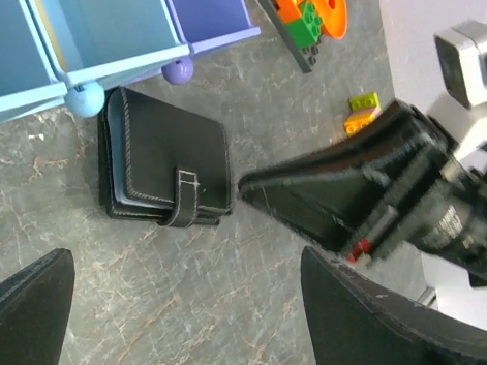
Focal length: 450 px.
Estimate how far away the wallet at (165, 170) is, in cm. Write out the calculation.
True size ≈ 7.7 cm
Edges: (164, 102), (167, 225)
Size in the image = √((167 − 164)² + (225 − 102)²) = 123 px
Distance = focal length × true size / size in the image = 450 × 7.7 / 123 = 28.2 cm
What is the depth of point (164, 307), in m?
0.289
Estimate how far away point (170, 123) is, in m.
0.283
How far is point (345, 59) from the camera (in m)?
0.569
